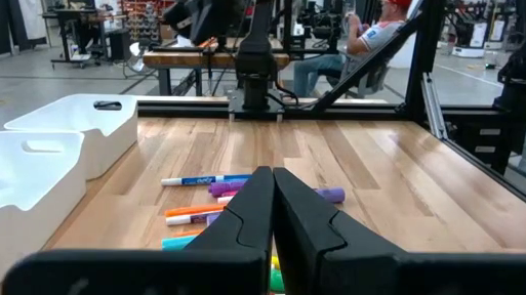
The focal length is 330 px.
How far forward until the jaws are level with the purple marker located at (217, 187)? A rough figure will do. about 30 cm
The purple marker located at (217, 187) — left of the gripper or not? Reply YES or NO. YES
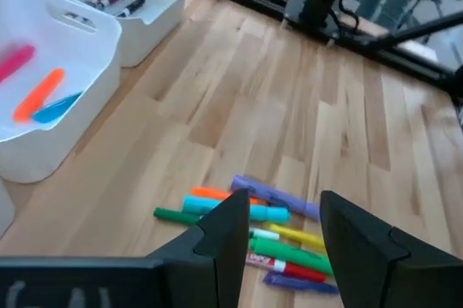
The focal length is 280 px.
How far forward until the jaws are level with the teal marker located at (199, 205)? A rough figure will do. about 17 cm
The purple marker located at (261, 192) — left of the gripper or not? Reply YES or NO. YES
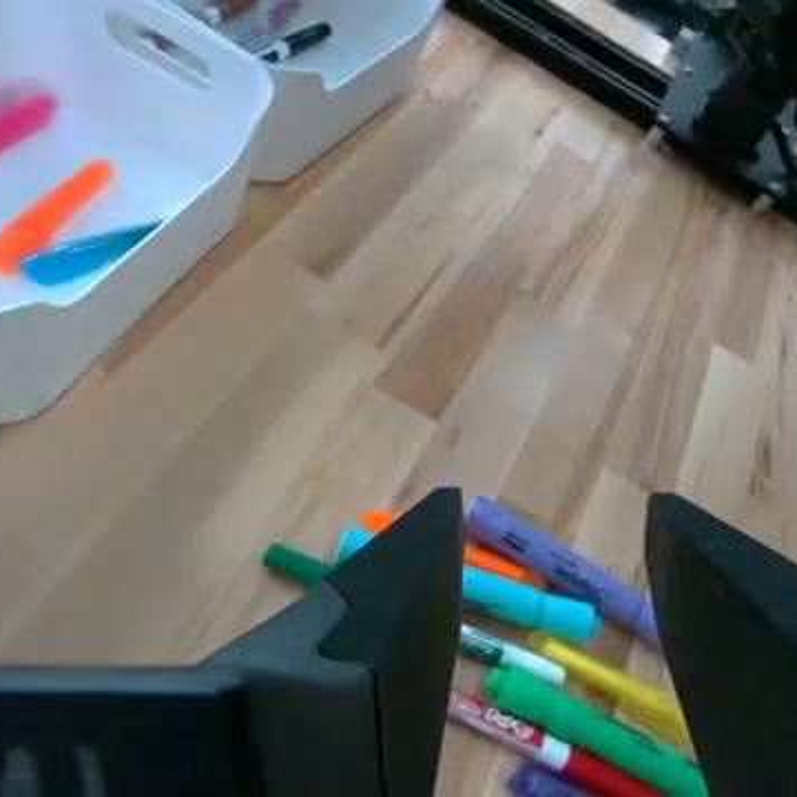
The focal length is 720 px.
How far forward until the jaws are level with the pink marker located at (23, 118)? A rough figure will do. about 29 cm
The pink marker located at (23, 118) — left of the gripper or not? Reply YES or NO. YES
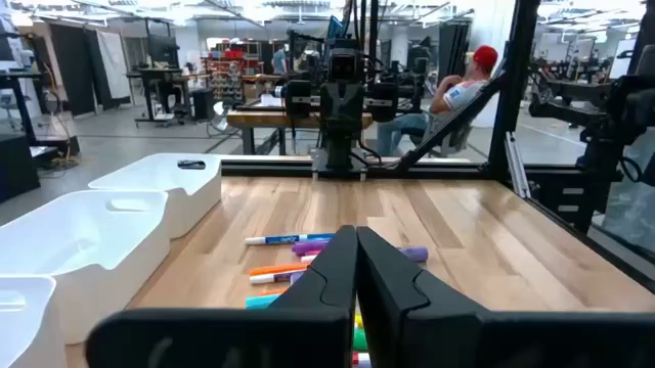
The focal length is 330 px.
How far forward until the jaws are level with the purple marker located at (303, 246)? A rough figure will do. about 30 cm
The purple marker located at (303, 246) — left of the gripper or not? Reply YES or NO. YES
